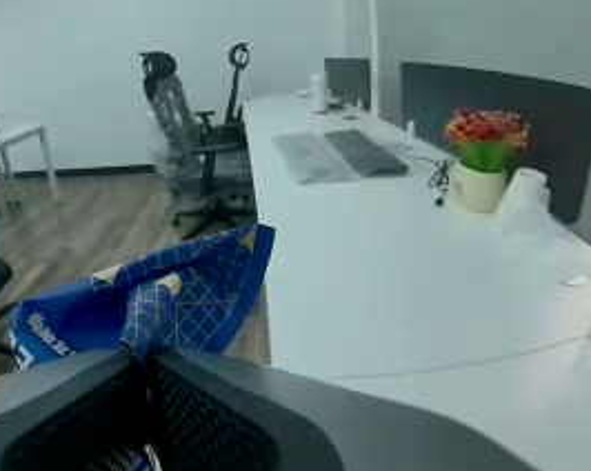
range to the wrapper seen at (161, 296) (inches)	4.4
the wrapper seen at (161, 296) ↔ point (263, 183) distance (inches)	30.0
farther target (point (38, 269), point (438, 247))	point (38, 269)
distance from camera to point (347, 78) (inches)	68.9
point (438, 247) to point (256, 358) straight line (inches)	36.0
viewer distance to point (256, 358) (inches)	51.4
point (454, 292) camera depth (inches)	19.7
